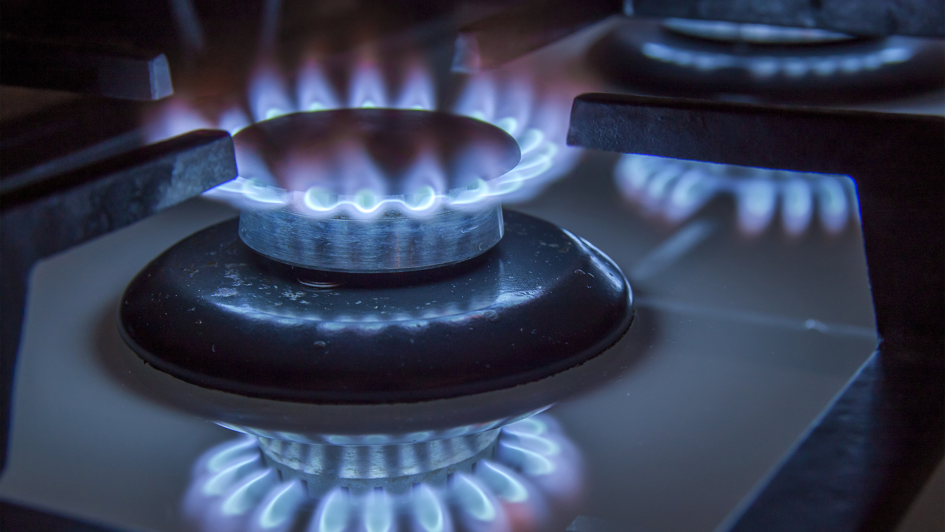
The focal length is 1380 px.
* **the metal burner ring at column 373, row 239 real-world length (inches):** 2.2
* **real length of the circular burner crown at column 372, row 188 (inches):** 2.4
